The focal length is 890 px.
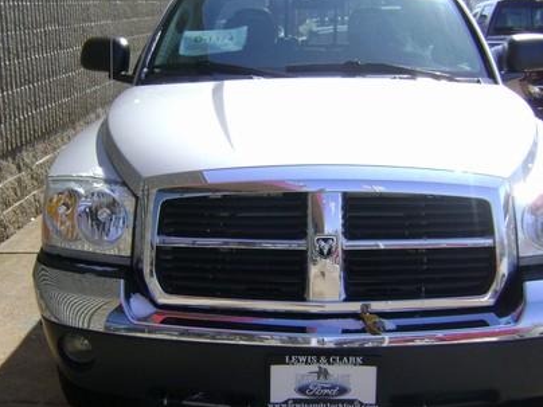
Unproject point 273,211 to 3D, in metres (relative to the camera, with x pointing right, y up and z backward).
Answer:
(0.01, -0.03, -2.91)

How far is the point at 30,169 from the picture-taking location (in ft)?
22.4

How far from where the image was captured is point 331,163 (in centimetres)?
290

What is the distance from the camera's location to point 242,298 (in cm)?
293

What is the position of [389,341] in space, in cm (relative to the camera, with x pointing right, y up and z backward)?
(37, -44, -282)

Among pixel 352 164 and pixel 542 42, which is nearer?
pixel 352 164

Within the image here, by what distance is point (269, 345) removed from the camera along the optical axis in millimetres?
2821

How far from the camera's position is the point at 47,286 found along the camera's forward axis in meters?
3.06

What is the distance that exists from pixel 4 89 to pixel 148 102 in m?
2.85

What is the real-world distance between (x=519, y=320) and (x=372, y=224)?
0.56m

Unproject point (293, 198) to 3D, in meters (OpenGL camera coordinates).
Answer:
(0.07, 0.02, -2.89)

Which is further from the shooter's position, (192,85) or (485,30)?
(485,30)

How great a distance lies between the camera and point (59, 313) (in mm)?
3005

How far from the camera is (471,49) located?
4389 mm

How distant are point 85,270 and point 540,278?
1529 millimetres

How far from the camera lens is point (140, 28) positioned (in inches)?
440

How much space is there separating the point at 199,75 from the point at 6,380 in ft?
5.51

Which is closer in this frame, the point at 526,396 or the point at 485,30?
the point at 526,396

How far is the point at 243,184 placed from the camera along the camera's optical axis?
2863 millimetres

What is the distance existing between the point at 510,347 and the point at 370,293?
478 millimetres

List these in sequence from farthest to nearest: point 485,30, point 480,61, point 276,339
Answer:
1. point 485,30
2. point 480,61
3. point 276,339

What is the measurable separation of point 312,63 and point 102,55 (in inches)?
51.2

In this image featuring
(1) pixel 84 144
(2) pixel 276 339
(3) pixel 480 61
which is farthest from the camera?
(3) pixel 480 61
